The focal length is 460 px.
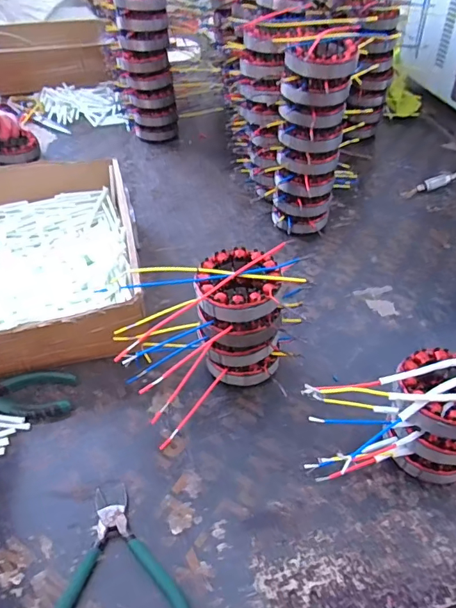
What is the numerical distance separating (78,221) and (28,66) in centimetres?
57.7

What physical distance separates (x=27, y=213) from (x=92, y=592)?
51.7cm

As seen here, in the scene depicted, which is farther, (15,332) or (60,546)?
(15,332)

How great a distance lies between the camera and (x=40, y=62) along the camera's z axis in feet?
3.426

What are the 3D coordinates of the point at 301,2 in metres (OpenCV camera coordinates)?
(0.121, -0.491, 0.752)

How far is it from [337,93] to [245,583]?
55.7 cm

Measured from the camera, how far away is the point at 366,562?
38.3 centimetres

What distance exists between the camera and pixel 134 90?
87.2 centimetres

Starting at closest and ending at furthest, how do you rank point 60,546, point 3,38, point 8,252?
1. point 60,546
2. point 8,252
3. point 3,38

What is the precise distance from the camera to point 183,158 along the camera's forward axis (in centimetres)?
89.3

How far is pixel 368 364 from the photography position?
533 millimetres

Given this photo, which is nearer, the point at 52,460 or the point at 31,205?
the point at 52,460

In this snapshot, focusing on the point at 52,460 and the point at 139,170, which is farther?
the point at 139,170

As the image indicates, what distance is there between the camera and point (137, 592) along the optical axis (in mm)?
371

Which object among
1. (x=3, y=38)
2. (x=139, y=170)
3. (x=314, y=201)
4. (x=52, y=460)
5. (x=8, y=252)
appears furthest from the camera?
(x=3, y=38)

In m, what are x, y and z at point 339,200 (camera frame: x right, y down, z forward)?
(0.194, -0.178, 0.786)

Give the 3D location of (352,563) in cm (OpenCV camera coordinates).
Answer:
(10.8, 22.4, 38.3)

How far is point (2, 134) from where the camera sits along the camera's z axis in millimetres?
839

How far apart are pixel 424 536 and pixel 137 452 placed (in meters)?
0.280

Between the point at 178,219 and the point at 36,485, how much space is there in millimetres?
452

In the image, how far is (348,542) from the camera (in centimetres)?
39.5

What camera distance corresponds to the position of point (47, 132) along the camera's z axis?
3.113 ft

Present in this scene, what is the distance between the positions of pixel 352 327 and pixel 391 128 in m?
0.602
